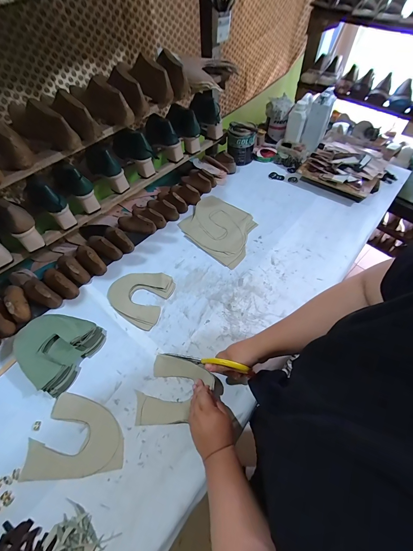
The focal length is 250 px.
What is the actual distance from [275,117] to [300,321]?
3.158 ft

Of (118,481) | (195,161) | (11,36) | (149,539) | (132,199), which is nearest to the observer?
(149,539)

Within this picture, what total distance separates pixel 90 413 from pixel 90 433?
0.128ft

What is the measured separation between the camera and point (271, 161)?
1043mm

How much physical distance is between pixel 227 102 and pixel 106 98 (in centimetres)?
101.2

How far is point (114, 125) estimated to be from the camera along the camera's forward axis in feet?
2.180

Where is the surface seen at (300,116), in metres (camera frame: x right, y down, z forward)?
(0.386, -0.652, 1.023)

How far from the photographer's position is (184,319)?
67.2cm

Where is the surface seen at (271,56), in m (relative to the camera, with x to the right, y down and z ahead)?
(0.376, -1.269, 1.448)

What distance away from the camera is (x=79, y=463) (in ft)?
1.644

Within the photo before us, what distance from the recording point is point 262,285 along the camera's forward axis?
0.720 meters

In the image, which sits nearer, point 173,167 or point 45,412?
point 45,412

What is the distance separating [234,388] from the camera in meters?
0.581

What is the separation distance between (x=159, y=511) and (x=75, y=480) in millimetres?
174

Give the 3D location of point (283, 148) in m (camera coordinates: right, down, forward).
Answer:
(0.324, -0.534, 1.054)

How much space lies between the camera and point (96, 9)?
2.541ft

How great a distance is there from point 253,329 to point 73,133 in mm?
646

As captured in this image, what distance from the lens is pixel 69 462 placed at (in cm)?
50.2

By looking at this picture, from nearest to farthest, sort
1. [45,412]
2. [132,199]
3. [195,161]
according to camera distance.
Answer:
[45,412] < [195,161] < [132,199]

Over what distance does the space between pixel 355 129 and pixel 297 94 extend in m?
0.370

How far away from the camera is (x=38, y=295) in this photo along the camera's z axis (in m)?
0.674

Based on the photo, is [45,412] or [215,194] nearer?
[45,412]

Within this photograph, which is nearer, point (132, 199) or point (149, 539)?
point (149, 539)
